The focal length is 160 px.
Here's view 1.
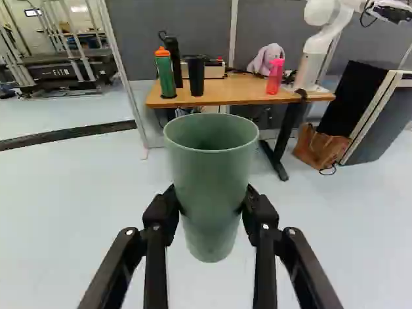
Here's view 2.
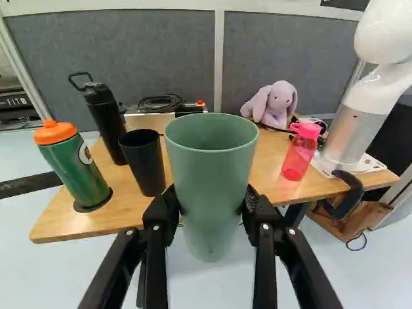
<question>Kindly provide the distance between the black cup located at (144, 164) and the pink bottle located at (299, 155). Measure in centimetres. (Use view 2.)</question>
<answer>40.5 centimetres</answer>
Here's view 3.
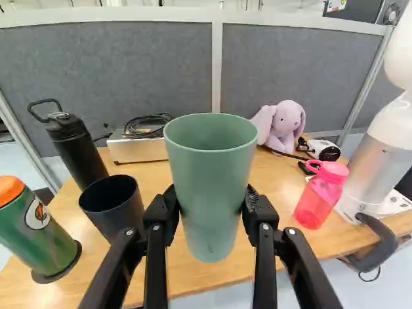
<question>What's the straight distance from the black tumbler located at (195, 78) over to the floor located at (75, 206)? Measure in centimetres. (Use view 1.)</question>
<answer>Best guess: 117.8 centimetres.</answer>
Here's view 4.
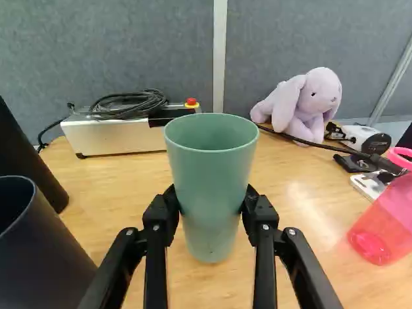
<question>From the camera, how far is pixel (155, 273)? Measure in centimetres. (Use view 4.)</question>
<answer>9.0 centimetres or so.</answer>
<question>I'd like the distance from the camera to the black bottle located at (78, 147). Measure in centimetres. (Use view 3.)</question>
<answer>I'd estimate 35.4 centimetres.</answer>
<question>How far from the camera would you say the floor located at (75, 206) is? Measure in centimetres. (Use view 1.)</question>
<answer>I'd estimate 110.3 centimetres.</answer>
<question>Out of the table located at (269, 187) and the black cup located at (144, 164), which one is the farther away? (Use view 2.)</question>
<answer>The more distant is the table.</answer>
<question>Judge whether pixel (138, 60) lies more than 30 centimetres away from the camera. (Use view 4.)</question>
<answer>Yes.</answer>
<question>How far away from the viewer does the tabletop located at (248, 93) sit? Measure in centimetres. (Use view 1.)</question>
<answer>Depth: 91.3 centimetres.</answer>
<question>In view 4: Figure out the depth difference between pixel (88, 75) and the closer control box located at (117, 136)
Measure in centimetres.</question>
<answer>Pixel (88, 75) sits 10.1 centimetres further back.</answer>
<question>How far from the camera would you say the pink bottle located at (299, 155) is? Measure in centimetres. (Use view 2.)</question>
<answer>Roughly 42.5 centimetres from the viewpoint.</answer>
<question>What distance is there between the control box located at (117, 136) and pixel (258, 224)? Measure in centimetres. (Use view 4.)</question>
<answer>Approximately 40.2 centimetres.</answer>
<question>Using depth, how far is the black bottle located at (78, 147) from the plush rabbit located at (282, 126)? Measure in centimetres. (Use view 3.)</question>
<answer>The distance is about 63.3 centimetres.</answer>
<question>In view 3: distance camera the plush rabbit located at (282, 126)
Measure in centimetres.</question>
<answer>It's roughly 59.8 centimetres from the lens.</answer>
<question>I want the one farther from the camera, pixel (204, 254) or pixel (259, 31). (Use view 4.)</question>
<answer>The more distant is pixel (259, 31).</answer>
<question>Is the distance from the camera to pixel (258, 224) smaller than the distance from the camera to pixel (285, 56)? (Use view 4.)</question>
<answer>Yes.</answer>
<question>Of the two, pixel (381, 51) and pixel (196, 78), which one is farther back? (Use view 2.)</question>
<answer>Pixel (196, 78).</answer>
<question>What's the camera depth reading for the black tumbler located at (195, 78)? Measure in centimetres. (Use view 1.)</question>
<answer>Somewhere near 81.8 centimetres.</answer>
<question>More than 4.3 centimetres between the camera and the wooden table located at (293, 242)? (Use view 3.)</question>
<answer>Yes.</answer>
